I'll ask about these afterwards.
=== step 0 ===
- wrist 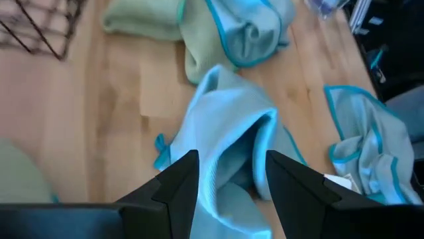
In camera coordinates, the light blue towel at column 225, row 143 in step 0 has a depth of 165 millimeters.
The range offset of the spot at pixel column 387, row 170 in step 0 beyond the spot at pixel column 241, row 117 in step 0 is 125 millimeters.
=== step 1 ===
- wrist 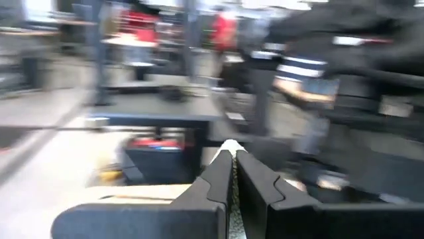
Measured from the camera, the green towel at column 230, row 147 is 109 millimeters away.
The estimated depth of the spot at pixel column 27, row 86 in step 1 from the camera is 3570 millimeters.
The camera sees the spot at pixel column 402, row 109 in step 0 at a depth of 441 millimeters.
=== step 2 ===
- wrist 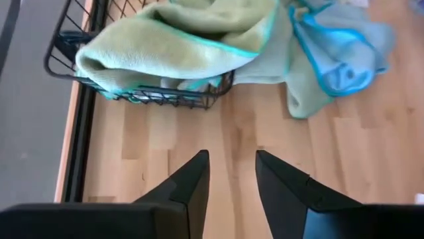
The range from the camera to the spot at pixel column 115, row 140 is 346 millimeters.
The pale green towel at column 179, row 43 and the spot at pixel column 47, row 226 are 217 millimeters apart.
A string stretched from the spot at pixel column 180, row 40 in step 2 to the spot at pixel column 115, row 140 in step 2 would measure 206 millimeters.
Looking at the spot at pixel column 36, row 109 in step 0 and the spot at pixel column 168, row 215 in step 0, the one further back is the spot at pixel column 36, row 109 in step 0.
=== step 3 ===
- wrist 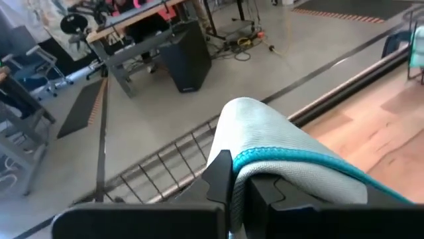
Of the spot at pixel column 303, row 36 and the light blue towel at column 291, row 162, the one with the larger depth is the spot at pixel column 303, row 36.
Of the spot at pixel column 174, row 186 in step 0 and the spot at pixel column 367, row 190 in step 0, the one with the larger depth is the spot at pixel column 367, row 190 in step 0.
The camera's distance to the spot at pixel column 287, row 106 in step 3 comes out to 1757 millimeters.
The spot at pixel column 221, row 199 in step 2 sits 323 millimeters from the camera.
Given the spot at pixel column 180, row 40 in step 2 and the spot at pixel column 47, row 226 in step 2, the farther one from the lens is the spot at pixel column 180, row 40 in step 2.
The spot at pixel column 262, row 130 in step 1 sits 449 millimeters from the camera.
